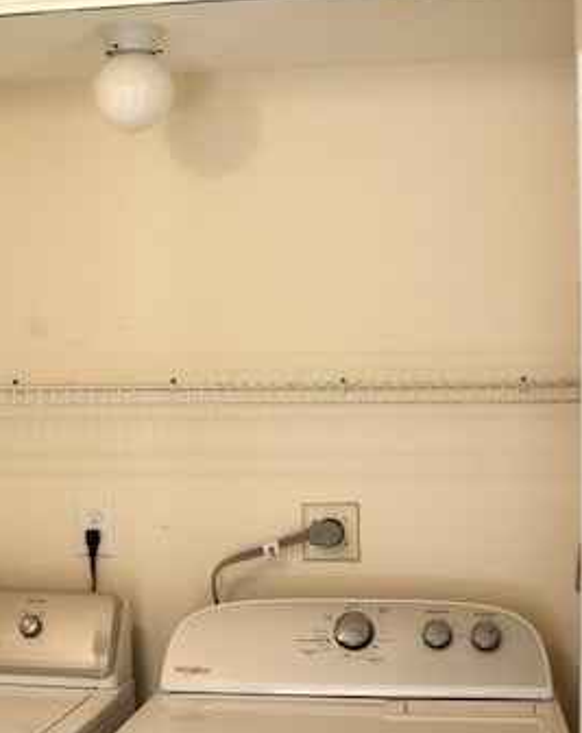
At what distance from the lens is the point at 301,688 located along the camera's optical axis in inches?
101

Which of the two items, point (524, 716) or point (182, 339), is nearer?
point (524, 716)

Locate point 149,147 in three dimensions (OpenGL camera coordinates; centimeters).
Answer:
(-27, 42, -294)

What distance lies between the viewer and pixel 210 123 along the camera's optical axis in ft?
9.58

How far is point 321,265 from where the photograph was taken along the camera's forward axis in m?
2.89

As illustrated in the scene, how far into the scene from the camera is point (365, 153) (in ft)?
9.45

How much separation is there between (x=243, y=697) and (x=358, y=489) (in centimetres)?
48

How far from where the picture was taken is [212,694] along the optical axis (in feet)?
8.48

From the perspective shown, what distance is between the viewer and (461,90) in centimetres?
286

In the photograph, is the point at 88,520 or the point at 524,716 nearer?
the point at 524,716

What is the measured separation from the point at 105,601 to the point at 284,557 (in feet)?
1.18

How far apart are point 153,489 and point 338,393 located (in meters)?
0.40

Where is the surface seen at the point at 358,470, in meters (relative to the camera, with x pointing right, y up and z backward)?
(0.13, -0.20, -2.84)

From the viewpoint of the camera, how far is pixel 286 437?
287 centimetres

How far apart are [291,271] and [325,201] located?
144mm

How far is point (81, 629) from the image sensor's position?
2.69 m

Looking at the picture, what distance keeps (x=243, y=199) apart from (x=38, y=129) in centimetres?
43

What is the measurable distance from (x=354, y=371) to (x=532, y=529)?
1.45ft

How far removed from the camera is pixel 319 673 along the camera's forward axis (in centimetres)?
258

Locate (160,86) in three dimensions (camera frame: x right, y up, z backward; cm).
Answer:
(-22, 47, -260)
